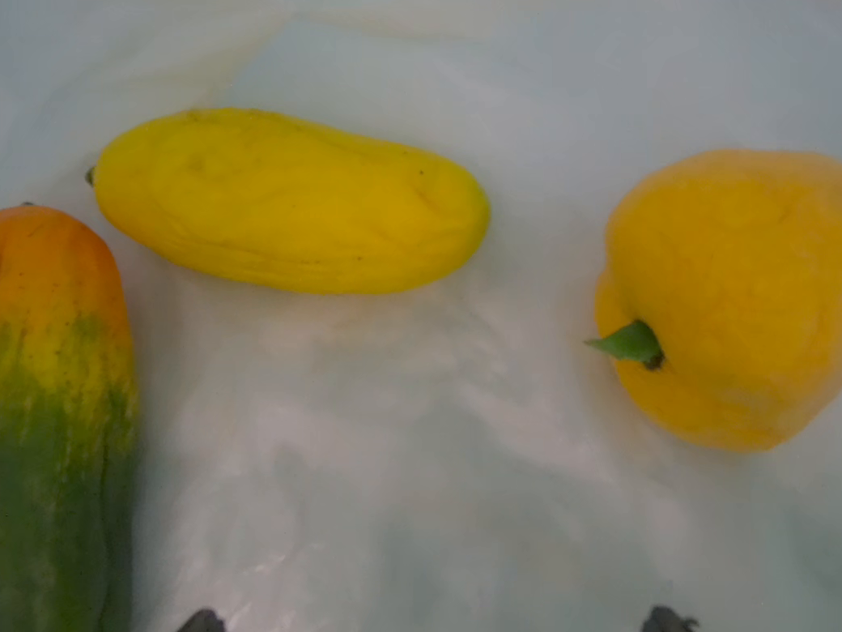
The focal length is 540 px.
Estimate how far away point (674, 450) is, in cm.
15.9
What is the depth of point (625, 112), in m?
0.20
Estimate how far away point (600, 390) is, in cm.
16.6
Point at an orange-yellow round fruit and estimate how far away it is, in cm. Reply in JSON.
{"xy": [746, 301], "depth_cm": 11.0}
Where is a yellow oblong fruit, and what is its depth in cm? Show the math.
Pixel: (291, 200)
Endpoints: (99, 158), (474, 251)
Size in pixels = sqrt((474 - 99)^2 + (251 - 158)^2) = 386 px
Actual size: about 11.2 cm
Depth = focal length * actual size / size in pixels = 540 * 11.2 / 386 = 15.7 cm
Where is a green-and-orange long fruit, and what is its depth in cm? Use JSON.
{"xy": [14, 461], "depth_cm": 13.1}
